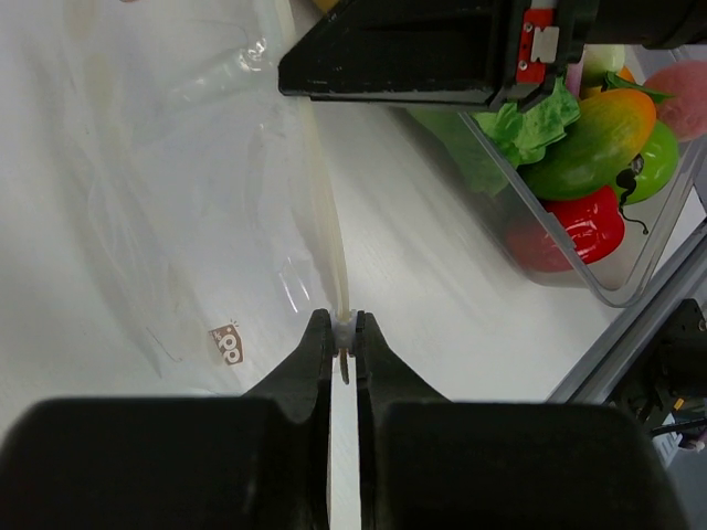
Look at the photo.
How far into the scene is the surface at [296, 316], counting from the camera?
It's roughly 303 mm from the lens.
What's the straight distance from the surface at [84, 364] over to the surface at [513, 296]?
They're about 344 mm apart.
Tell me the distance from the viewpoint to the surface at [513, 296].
Roughly 404 mm from the viewpoint.
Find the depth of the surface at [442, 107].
That's 171 mm.
